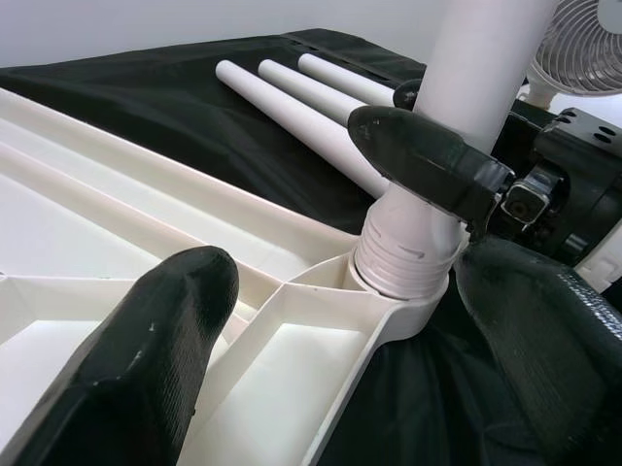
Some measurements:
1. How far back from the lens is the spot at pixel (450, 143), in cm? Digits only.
14.7
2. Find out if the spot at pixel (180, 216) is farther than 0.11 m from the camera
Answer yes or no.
yes
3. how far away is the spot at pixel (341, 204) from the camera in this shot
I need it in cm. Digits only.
31.1
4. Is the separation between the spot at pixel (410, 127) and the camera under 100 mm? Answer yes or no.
no
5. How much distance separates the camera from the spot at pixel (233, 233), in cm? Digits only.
25.8
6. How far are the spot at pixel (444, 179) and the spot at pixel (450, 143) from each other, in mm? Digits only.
13
